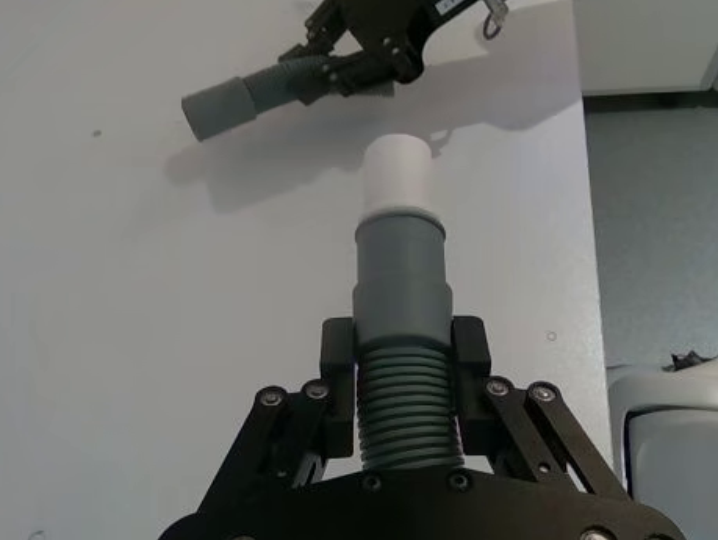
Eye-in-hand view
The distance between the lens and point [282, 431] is 148 millimeters.
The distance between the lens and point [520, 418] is 145 millimeters.
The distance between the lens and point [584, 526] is 111 millimeters.
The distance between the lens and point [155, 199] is 362 millimeters.
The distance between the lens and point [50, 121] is 398 millimeters.
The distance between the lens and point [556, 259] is 334 millimeters.
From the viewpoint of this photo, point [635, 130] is 1510 millimeters away.
